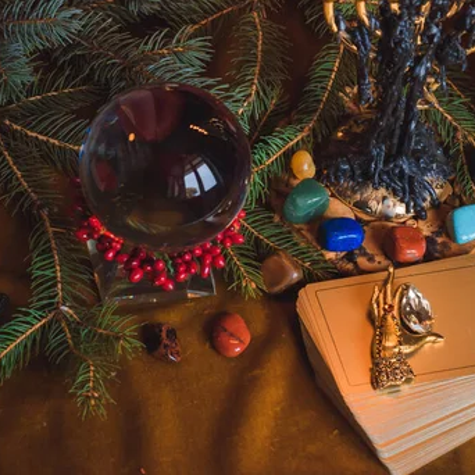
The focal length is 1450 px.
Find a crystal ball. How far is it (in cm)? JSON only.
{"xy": [165, 165], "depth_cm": 84.4}
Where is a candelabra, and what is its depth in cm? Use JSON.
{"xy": [428, 3], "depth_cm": 83.6}
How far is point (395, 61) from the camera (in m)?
0.865
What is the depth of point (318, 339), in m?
0.896
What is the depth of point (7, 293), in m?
0.927
